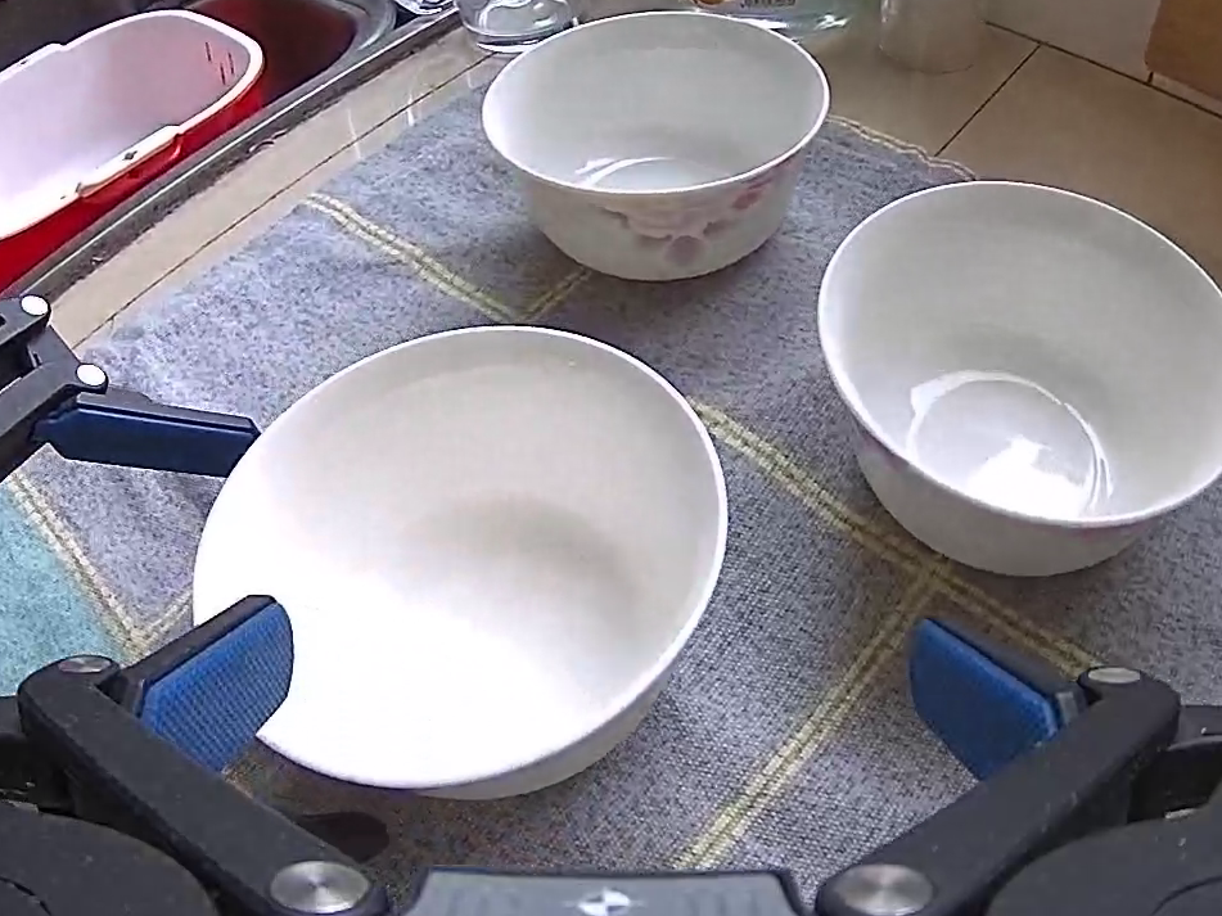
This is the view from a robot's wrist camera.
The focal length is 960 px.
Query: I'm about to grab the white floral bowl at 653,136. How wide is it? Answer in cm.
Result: It measures about 9.9 cm.
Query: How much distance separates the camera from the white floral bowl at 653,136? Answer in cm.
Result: Somewhere near 33.3 cm.
